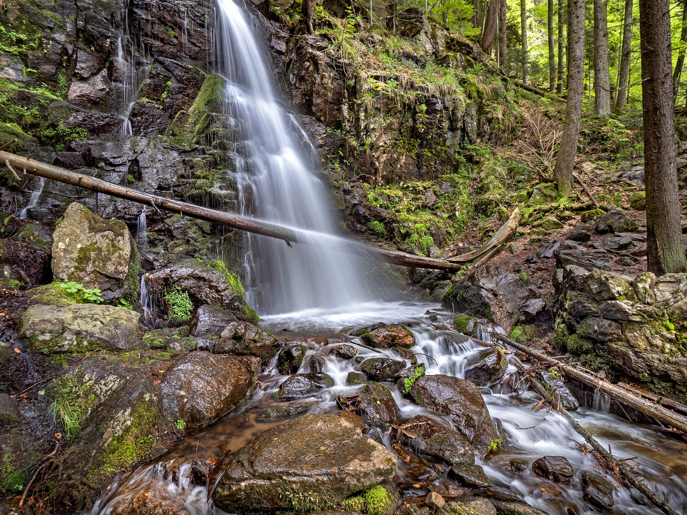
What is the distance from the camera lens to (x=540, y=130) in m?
14.0

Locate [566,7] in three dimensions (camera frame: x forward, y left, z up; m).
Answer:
(18.63, -13.31, 14.92)

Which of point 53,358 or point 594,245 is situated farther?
point 594,245

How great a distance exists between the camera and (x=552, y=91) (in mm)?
18112

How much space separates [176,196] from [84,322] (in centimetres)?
492

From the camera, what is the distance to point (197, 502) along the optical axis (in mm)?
3011

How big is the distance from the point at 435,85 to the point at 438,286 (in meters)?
9.05

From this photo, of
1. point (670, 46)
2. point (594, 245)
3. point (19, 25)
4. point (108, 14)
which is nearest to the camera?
point (670, 46)

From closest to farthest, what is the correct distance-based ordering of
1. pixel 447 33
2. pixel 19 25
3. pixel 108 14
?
pixel 19 25
pixel 108 14
pixel 447 33

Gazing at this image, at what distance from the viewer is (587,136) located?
12787mm

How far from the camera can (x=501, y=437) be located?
4.26 meters

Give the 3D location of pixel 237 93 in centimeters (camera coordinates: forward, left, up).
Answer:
(1201, 413, 640)

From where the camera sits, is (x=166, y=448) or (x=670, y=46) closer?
(x=166, y=448)

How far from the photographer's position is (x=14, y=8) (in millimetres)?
9152

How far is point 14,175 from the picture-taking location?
6653mm

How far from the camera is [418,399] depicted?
187 inches

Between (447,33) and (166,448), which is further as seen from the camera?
(447,33)

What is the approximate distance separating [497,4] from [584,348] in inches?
721

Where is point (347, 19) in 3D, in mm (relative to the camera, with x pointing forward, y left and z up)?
(14018, -153, 10792)

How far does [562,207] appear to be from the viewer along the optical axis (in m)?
9.30

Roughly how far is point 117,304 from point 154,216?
3.20 m

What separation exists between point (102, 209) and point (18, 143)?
255 centimetres

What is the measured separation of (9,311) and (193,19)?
13.7m
